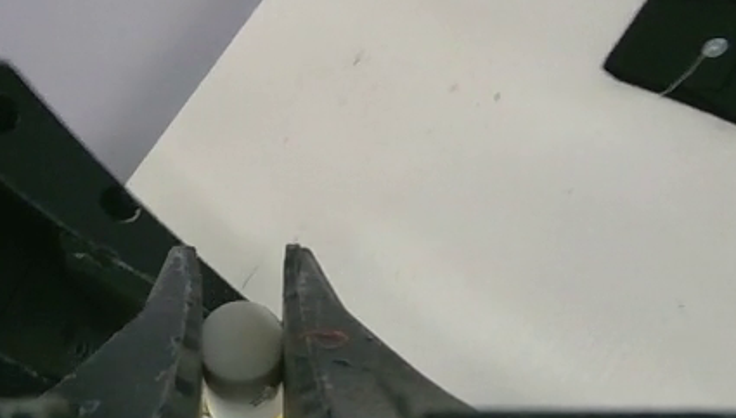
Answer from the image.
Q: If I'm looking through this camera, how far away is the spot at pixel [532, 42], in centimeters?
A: 51.2 cm
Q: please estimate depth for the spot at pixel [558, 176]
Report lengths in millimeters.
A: 462 mm
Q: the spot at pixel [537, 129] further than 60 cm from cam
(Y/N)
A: N
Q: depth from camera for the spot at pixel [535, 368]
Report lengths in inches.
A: 16.6 in
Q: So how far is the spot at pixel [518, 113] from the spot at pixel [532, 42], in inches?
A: 2.1 in
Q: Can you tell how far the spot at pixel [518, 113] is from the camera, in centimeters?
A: 49.5 cm
